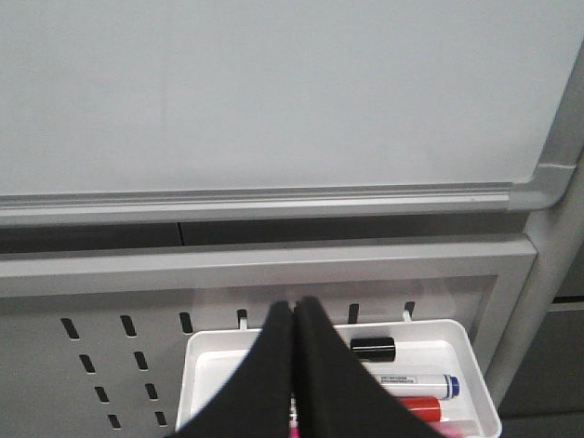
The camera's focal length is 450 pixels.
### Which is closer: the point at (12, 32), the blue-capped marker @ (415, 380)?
The point at (12, 32).

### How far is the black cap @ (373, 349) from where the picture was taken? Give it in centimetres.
34.4 cm.

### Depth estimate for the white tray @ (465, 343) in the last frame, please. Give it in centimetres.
33.9 cm.

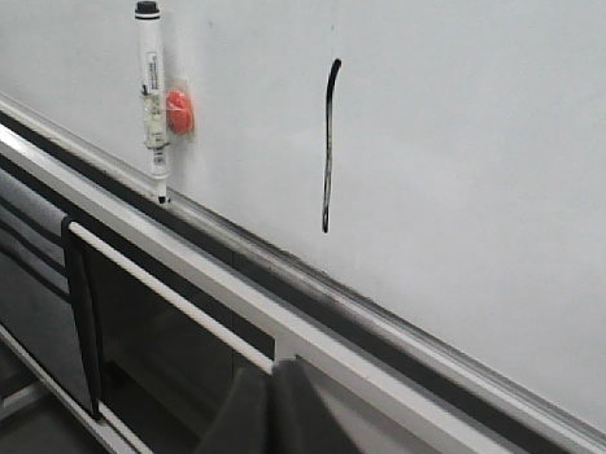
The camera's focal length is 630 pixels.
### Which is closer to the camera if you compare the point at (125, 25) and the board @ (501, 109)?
The board @ (501, 109).

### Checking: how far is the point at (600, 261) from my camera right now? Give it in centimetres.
26.7 cm.

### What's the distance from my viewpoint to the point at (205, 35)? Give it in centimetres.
38.7 cm.

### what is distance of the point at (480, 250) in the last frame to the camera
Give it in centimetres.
30.4 cm.

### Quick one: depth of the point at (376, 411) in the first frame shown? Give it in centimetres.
6.8 cm.

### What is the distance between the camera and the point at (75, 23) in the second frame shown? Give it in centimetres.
49.0 cm.

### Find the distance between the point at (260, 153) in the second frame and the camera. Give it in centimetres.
39.0 cm.

